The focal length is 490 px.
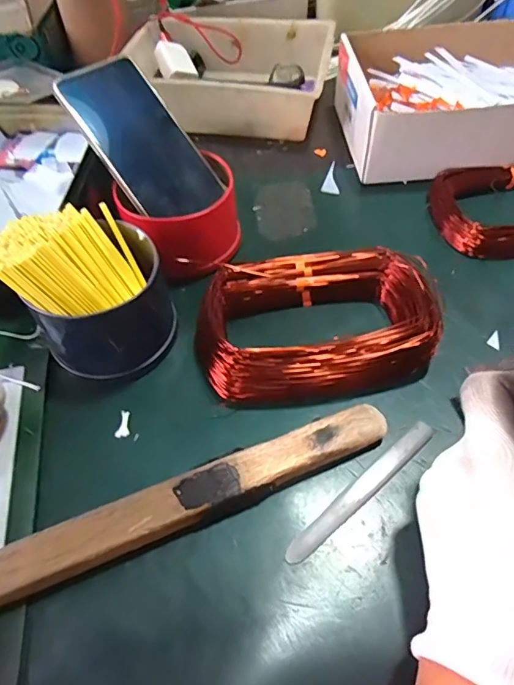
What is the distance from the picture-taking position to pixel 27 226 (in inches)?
13.51

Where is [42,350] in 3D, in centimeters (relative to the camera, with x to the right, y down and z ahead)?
(-17.2, 0.7, 38.8)

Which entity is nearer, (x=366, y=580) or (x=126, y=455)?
(x=366, y=580)

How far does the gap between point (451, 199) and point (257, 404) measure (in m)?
0.280

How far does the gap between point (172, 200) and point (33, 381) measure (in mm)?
186

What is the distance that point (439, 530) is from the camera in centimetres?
24.7

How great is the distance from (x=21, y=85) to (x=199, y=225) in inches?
15.00

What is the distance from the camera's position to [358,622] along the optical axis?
27.2cm

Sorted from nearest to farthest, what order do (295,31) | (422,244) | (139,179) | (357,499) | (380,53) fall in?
(357,499), (139,179), (422,244), (380,53), (295,31)

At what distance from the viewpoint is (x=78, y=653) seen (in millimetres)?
265

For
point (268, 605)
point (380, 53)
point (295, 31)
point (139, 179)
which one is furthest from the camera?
point (295, 31)

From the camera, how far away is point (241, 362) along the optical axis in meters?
0.341

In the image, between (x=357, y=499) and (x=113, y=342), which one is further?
(x=113, y=342)

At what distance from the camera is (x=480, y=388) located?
0.247 meters

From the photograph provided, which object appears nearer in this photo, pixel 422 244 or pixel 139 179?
pixel 139 179

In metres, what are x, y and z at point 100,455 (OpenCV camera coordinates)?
(-0.109, 0.079, 0.338)

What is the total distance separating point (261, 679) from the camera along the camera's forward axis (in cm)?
25.3

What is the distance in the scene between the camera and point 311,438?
1.038 ft

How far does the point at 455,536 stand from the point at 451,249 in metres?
0.284

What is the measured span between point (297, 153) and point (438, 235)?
7.65 inches

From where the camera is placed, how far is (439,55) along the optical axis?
553 millimetres

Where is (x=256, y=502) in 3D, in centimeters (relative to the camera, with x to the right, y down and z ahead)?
(-0.1, 10.3, 31.2)

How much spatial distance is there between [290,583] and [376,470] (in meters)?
0.090
